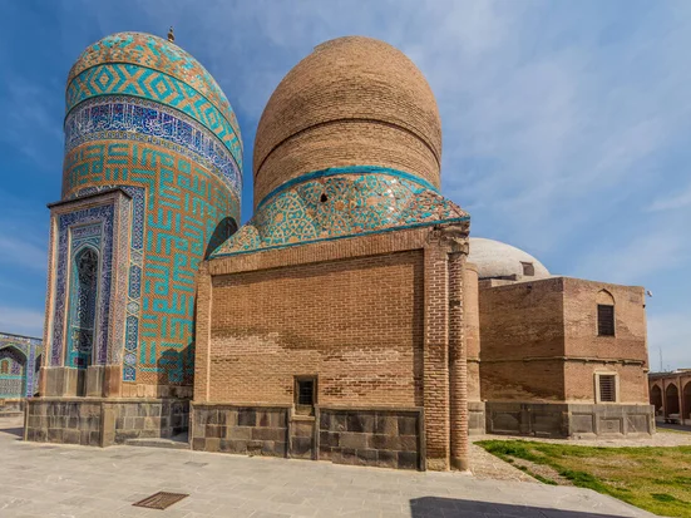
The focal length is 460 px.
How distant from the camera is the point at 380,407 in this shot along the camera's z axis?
734 centimetres

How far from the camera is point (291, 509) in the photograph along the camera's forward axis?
16.2 ft

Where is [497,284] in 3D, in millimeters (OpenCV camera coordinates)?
(5554, 919, 17055)

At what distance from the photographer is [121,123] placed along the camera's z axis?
470 inches

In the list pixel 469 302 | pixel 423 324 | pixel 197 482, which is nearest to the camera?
pixel 197 482

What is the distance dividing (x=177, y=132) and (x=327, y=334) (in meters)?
7.81

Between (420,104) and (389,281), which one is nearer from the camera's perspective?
(389,281)

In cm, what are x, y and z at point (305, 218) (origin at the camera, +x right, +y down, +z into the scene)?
(-81, -80, 925)

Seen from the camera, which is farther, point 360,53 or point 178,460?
point 360,53

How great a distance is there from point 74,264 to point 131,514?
27.0ft

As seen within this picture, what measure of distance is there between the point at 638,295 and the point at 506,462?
408 inches

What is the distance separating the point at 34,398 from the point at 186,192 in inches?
239

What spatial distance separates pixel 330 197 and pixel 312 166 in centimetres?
113

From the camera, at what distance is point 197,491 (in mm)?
5717

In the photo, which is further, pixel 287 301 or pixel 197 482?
pixel 287 301

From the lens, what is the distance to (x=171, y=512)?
4.89 metres

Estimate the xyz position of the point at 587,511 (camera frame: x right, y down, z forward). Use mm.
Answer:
(2622, 2732, 5066)

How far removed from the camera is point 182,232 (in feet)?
39.3

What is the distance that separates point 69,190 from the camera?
11910mm

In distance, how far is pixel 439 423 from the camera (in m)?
6.99

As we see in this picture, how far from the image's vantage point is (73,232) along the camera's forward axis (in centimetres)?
1140

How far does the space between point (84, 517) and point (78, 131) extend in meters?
10.6

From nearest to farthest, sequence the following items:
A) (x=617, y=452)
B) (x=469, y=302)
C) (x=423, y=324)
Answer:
(x=423, y=324) < (x=617, y=452) < (x=469, y=302)
